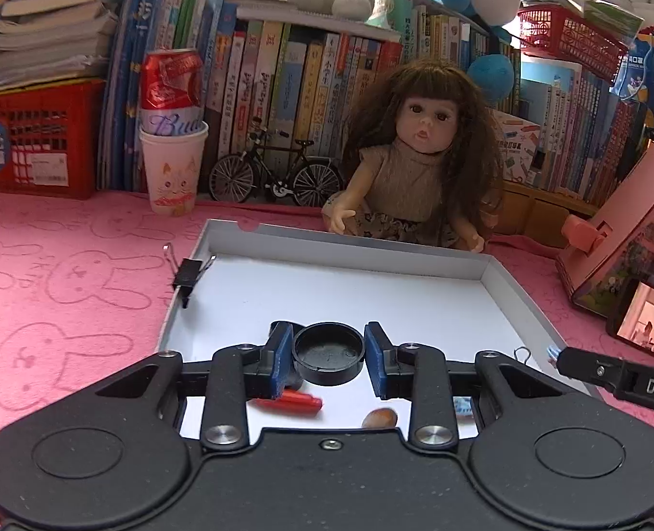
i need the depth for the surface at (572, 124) Estimated at 17.9 inches.
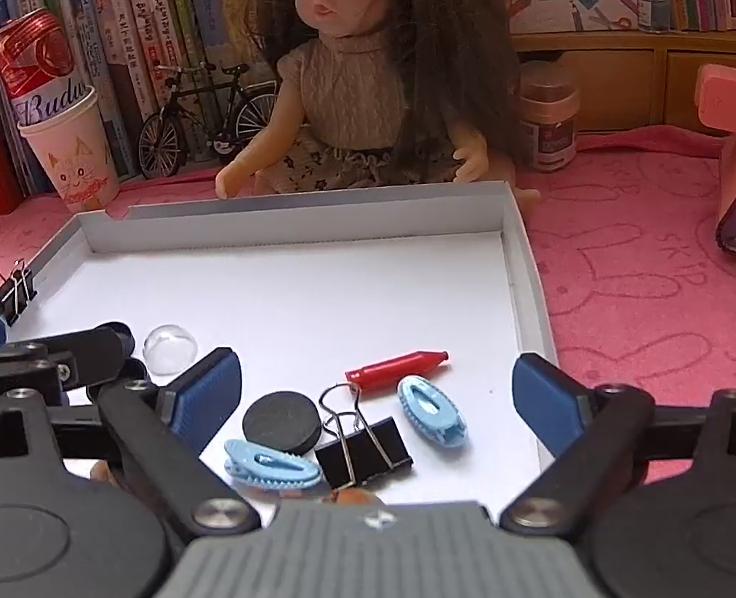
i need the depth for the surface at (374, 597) Estimated at 1.9 inches.
